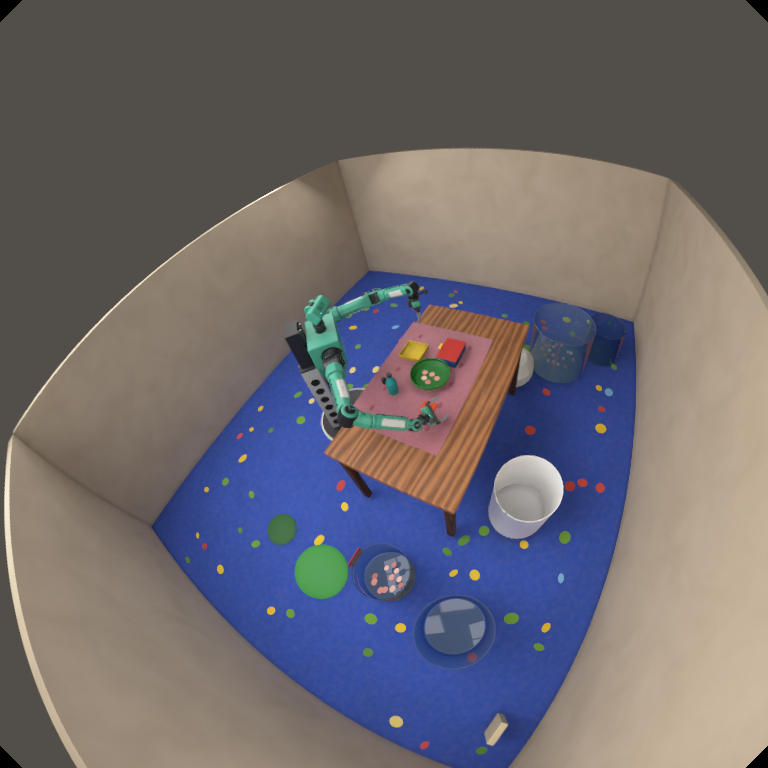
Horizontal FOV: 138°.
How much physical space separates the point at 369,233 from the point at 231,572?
14.432 feet

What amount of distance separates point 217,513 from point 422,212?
404.3 centimetres

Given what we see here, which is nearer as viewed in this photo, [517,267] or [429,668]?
[429,668]

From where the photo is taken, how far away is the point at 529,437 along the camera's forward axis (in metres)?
2.441

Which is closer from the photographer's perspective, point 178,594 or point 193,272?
point 178,594

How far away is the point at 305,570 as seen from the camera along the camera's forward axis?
2.088 m

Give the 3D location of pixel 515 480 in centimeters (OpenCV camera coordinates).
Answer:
(97.9, 71.8, 215.7)

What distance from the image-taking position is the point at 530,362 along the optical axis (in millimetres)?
2738

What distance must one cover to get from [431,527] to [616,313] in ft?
10.567

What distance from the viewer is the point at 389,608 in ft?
5.970

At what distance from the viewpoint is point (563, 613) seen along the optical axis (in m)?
1.501

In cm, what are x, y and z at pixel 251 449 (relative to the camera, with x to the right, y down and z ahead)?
(-133.6, 66.0, 297.3)

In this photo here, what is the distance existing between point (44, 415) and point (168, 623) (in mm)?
1851

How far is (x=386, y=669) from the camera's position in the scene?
1.520 m

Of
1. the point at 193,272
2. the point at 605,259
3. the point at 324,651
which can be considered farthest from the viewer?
the point at 605,259

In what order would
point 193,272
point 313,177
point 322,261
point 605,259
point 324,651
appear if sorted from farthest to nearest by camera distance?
1. point 322,261
2. point 313,177
3. point 605,259
4. point 193,272
5. point 324,651

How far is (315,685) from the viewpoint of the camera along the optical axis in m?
1.480

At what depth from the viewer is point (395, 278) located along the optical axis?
4437 millimetres

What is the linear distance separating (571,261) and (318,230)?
3047mm

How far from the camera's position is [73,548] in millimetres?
1067

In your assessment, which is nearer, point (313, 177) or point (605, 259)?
point (605, 259)

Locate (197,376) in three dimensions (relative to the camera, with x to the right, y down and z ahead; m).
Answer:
(-1.859, -0.075, 2.798)

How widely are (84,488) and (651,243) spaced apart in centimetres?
595.7
